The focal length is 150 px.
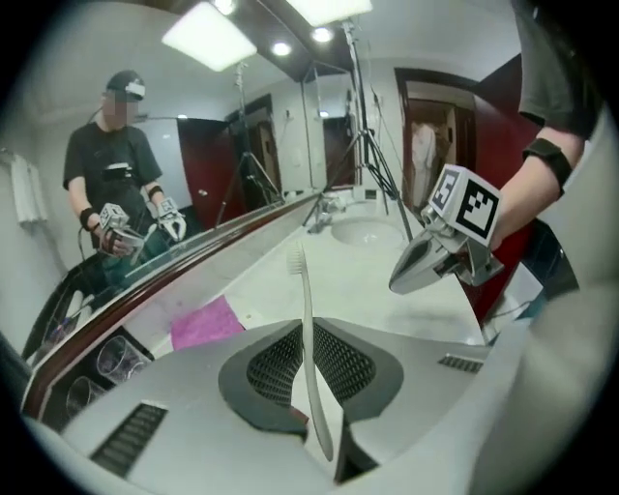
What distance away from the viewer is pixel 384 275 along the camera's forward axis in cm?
36.0

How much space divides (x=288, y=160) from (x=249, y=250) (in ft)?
4.168

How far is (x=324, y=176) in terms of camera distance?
1.378m

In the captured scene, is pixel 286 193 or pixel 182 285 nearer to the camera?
pixel 182 285

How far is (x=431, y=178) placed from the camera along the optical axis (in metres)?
1.753

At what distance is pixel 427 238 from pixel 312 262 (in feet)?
1.046

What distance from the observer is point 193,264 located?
0.906 ft

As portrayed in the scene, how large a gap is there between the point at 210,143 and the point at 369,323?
2.114m

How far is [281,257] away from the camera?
0.488m

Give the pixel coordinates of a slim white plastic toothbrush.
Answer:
[309,334]

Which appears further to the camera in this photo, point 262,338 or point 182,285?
point 182,285

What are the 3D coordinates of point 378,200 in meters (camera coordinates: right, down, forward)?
(0.591, -0.360, 1.095)

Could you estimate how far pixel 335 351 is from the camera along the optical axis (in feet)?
0.238

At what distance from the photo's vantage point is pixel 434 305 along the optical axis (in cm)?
24.3

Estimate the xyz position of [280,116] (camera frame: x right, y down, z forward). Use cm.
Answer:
(-25.1, -128.1, 117.0)

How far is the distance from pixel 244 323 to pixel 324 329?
0.698 feet

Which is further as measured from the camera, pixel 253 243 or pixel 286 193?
pixel 286 193

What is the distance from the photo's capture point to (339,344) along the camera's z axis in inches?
2.74
